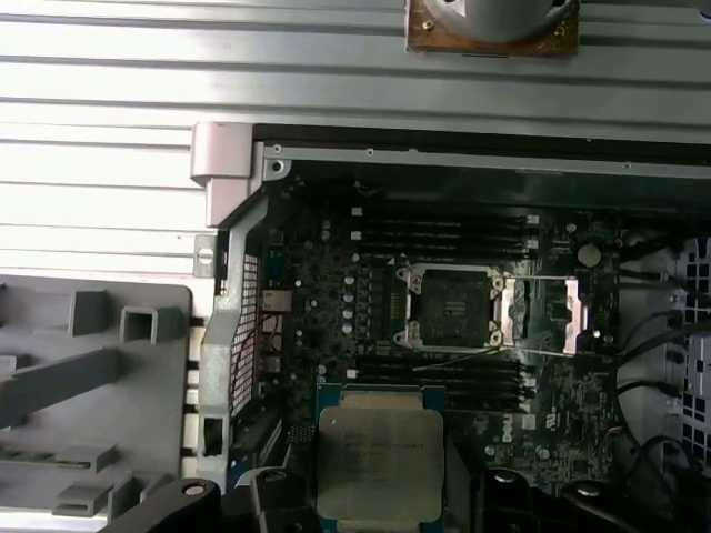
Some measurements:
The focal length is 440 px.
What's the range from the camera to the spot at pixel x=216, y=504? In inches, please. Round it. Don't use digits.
Four inches

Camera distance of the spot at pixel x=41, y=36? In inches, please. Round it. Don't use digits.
Sixteen inches

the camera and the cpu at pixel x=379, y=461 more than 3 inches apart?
Yes

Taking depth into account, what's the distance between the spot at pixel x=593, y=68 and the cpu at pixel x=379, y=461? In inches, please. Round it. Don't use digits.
Seventeen inches

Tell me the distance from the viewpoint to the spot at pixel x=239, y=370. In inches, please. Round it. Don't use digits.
Eleven inches

